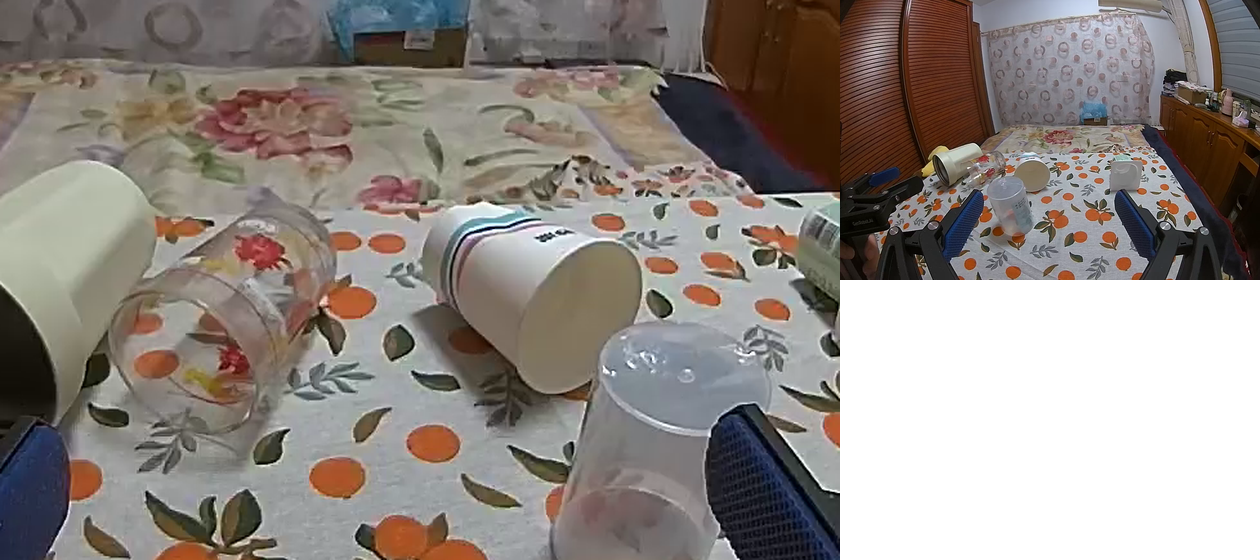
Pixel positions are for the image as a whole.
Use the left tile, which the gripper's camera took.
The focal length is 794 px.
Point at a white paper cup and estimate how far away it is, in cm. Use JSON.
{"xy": [534, 292], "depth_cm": 30.2}
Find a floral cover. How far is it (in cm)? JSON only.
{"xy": [315, 121], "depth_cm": 133.1}
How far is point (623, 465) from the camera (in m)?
0.212
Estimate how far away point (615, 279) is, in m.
0.324
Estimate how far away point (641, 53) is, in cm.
230.7
